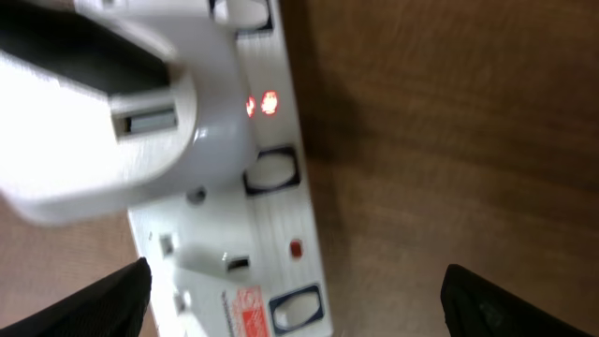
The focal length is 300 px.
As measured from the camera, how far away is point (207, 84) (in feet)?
0.227

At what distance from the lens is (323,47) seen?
0.402 ft

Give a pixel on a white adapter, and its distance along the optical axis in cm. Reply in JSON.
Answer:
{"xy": [103, 103], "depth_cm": 6.7}

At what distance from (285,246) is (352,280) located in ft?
0.147

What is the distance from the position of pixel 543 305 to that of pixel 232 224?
0.145 m

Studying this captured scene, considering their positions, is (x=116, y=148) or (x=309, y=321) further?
(x=309, y=321)

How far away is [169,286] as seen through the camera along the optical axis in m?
0.107

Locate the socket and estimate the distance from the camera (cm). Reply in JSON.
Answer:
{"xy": [271, 243], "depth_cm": 10.7}

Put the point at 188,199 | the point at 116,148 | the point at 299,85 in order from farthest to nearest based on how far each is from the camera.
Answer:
the point at 299,85 > the point at 188,199 > the point at 116,148

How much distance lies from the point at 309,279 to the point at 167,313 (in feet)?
0.173

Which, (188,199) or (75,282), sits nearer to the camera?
(188,199)

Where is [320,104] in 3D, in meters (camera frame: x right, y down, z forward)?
(0.010, -0.026, 0.125)

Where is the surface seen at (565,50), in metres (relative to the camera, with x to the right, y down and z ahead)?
(0.111, -0.048, 0.124)

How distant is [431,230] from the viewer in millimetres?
132

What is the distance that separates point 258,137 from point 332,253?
6.4 cm

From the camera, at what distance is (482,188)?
0.428 feet

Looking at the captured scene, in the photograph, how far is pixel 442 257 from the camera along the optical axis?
13.4 cm

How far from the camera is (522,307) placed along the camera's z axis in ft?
0.214

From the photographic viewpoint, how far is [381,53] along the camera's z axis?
123mm

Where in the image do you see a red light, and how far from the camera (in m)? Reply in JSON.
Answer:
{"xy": [271, 103], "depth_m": 0.103}
